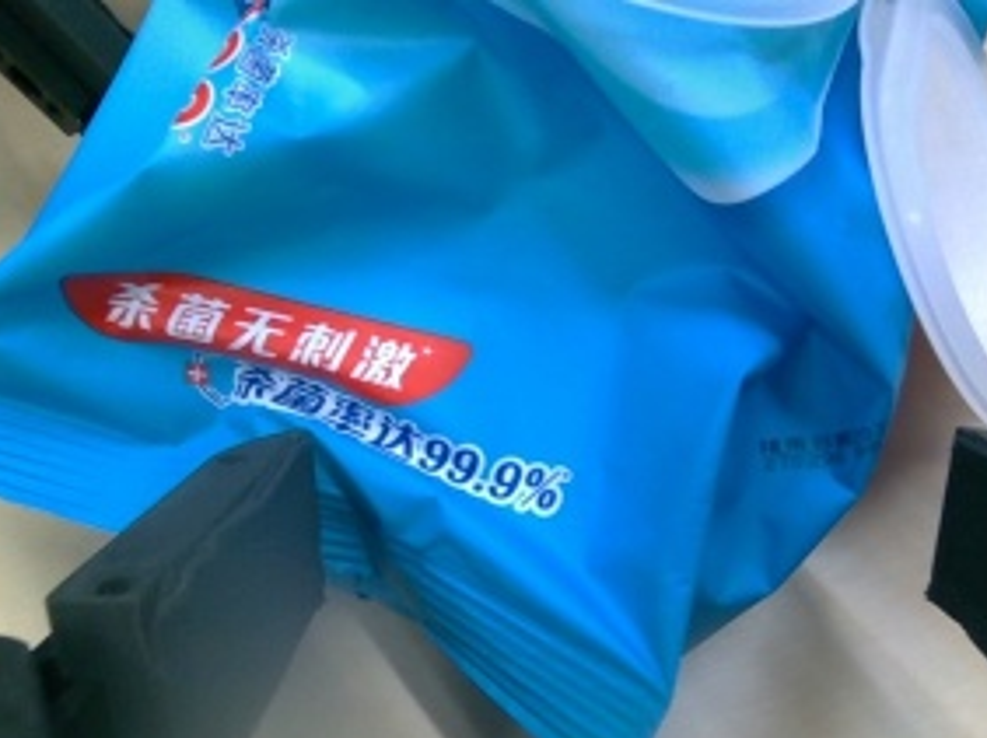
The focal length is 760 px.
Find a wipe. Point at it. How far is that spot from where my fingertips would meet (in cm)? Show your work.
Where the fingertips would meet: at (622, 463), depth ≈ 11.2 cm
Wipe: at (369, 246), depth ≈ 9.7 cm
Ahead = object depth - fingertip depth = 9.7 - 11.2 = -1.5 cm
Right of the fingertips ≈ -3.3 cm
Down from the fingertips ≈ -2.8 cm
Distance = √(ahead² + right² + down²) = √((-1.5)² + (-3.3)² + (-2.8)²) = 4.6 cm
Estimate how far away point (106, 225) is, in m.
0.09
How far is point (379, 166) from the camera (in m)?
0.09
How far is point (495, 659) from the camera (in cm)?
8.6
